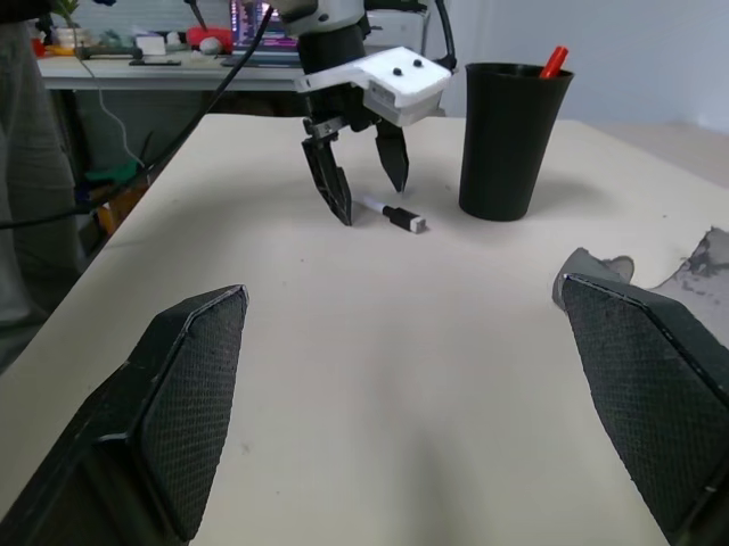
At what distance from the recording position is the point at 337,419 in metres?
0.194

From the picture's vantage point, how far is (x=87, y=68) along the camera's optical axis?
1.208 m

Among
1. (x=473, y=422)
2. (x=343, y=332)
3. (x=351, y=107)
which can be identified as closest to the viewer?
(x=473, y=422)

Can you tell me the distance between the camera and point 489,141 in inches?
13.45

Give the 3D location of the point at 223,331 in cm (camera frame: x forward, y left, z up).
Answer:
(8.6, 2.6, -1.2)

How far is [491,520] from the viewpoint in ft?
0.516

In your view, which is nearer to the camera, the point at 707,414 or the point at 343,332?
the point at 707,414

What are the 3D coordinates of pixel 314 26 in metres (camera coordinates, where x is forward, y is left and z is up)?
(0.302, 0.031, 0.164)

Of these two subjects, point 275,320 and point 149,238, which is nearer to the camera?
point 275,320

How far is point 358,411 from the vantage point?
198 millimetres

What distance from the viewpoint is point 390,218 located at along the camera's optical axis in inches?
14.23

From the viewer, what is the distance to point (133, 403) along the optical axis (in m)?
0.058

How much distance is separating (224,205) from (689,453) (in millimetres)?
371

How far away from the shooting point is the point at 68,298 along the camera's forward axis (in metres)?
0.265

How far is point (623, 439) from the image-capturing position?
0.256 ft

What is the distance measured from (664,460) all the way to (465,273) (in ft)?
0.778

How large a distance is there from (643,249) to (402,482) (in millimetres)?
274

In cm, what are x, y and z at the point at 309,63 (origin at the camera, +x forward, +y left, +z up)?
(32.2, 3.8, 14.9)

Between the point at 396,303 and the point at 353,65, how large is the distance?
0.507 ft

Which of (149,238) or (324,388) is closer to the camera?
(324,388)

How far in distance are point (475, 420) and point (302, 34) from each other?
0.895 feet

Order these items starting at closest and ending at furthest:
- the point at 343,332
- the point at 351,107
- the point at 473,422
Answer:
1. the point at 473,422
2. the point at 343,332
3. the point at 351,107
